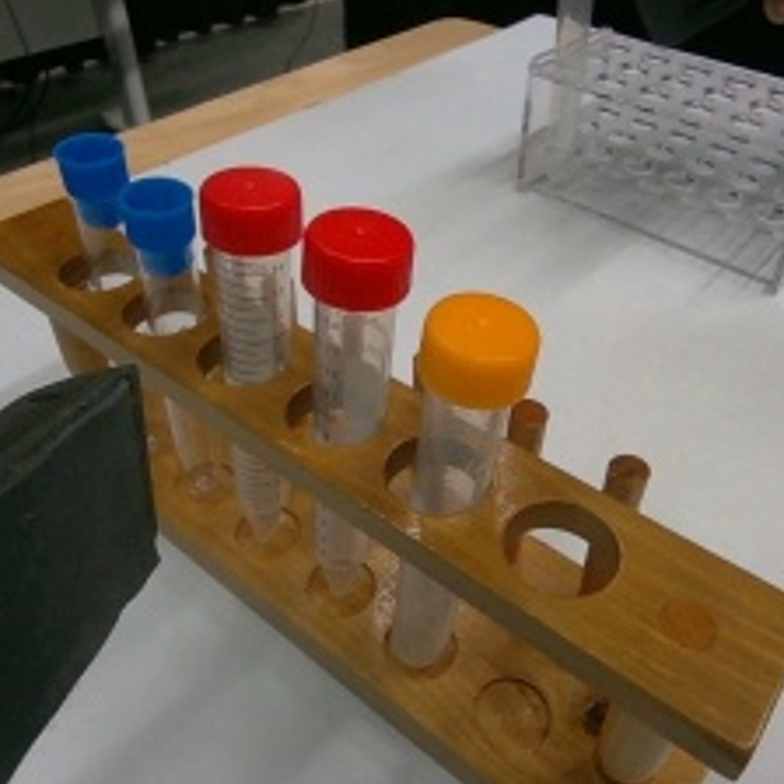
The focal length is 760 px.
Since the red cap at (355, 243) won't move, the orange cap at (481, 334) must go to the left in the image to meet it.
In camera directions, the orange cap at (481, 334) must be moved to the brown wooden tube rack at (649, 628) by 1.2 in to the right, 2.0 in down and 0.1 in forward.
Toward the brown wooden tube rack at (649, 628), the red cap at (355, 243) must move in the image in this vertical direction: down.
